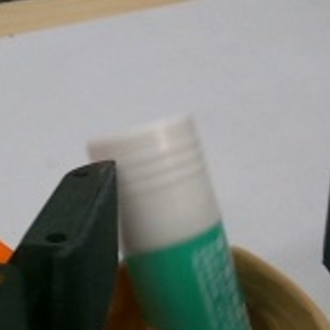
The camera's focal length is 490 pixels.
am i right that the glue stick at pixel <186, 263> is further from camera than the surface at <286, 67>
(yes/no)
no
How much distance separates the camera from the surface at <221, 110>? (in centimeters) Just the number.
31.3
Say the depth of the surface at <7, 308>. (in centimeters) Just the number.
6.2
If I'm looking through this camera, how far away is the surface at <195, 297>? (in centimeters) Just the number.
9.6
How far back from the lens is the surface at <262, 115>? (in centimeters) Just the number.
31.3
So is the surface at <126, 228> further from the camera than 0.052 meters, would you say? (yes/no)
yes
